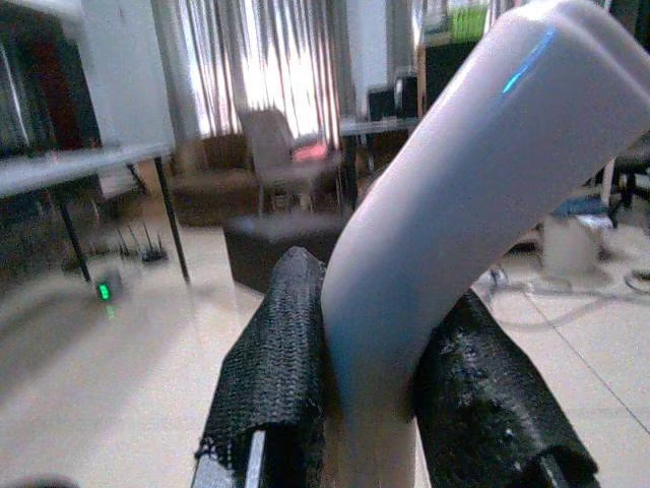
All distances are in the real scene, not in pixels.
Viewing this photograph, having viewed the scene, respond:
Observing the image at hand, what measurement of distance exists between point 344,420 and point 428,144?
0.165 feet

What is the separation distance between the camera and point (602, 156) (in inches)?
2.48

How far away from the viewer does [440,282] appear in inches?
2.47

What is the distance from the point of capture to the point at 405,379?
0.070m

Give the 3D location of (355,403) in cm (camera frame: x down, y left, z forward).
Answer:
(2.8, -0.5, 7.3)

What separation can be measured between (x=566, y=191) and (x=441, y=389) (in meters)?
0.036

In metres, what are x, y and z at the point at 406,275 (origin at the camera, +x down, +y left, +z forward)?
(0.005, -0.012, 0.063)

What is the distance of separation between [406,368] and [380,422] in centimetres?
1.3

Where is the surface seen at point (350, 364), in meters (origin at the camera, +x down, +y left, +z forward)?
(0.020, -0.004, 0.069)

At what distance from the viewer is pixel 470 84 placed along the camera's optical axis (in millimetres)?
62

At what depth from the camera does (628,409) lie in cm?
97.7

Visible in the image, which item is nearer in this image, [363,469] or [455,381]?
[455,381]

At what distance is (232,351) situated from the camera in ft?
0.209

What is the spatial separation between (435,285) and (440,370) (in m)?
0.013

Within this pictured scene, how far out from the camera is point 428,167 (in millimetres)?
62

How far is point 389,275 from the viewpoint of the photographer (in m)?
0.063

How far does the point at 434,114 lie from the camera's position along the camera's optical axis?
65mm

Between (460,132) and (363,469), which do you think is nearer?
(460,132)

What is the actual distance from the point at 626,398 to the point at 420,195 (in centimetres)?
124.3
